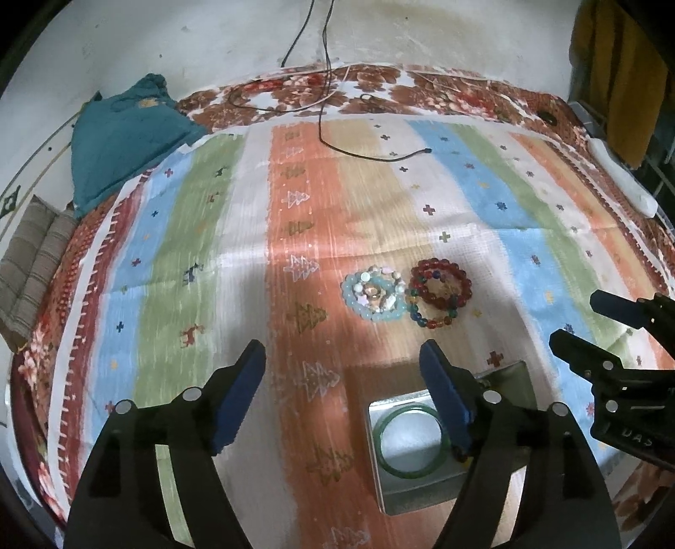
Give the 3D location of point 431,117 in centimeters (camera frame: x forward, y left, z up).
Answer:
(55.4, -23.5, 41.9)

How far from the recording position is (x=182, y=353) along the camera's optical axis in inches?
9.37

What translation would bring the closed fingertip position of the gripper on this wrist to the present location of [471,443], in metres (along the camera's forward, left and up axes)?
(-0.077, -0.036, -0.010)

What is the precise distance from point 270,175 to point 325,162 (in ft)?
0.318

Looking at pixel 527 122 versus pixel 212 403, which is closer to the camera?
pixel 212 403

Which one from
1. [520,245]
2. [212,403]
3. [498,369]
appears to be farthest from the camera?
[520,245]

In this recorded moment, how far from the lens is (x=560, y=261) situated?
303mm

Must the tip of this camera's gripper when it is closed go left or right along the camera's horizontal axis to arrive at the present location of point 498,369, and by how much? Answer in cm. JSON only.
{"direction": "right", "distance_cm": 12.9}

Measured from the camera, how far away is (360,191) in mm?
377

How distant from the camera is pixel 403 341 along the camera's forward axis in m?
0.251

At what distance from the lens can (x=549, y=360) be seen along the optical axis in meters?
0.220

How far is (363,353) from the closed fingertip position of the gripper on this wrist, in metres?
0.121

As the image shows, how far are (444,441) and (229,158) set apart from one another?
21.92 inches

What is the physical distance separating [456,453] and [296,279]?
24.8cm

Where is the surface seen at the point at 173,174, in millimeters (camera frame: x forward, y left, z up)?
(420, 345, 213)

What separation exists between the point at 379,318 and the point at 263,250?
0.162 meters

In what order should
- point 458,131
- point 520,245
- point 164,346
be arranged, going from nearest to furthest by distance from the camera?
point 164,346 < point 520,245 < point 458,131

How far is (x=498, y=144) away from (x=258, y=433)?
737mm

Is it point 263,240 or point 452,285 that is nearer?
point 452,285

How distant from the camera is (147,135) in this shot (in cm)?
44.5

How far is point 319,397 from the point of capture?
0.704ft

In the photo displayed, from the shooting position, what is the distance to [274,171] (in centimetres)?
40.6

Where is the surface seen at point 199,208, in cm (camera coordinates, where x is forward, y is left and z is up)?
(36.4, 23.0, 11.3)

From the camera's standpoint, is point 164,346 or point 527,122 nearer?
point 164,346

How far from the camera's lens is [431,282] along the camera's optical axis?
0.948 feet

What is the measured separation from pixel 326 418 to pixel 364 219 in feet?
0.815

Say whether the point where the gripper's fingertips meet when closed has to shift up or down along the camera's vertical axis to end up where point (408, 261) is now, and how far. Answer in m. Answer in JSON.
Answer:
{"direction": "up", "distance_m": 0.056}
